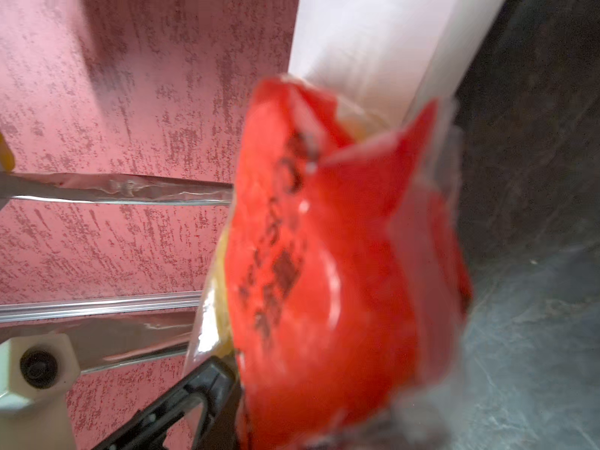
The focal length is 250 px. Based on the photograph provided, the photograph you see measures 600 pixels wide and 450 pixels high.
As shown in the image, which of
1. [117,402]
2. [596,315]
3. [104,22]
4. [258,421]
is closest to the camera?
[258,421]

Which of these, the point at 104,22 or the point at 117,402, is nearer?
the point at 104,22

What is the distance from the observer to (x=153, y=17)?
1.052ft

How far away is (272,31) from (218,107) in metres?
0.14

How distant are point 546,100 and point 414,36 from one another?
6.7 centimetres

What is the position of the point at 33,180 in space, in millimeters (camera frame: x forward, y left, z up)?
(249, 261, 41)

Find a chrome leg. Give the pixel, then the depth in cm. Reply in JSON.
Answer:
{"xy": [110, 188], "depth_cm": 26.7}

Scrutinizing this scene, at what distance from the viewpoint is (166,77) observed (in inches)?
14.70

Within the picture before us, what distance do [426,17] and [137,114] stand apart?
0.45 m

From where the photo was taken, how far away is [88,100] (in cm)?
37.3

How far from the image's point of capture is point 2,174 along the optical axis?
0.24 m

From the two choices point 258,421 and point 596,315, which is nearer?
point 258,421

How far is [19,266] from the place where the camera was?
23.57 inches

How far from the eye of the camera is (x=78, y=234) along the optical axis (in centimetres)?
56.4

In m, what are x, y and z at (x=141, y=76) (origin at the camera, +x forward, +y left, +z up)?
(0.366, 0.230, 0.202)

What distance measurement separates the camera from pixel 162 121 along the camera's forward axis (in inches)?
16.48

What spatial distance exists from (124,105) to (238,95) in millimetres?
173

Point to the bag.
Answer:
(335, 273)

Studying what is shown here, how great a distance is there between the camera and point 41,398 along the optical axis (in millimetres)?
127
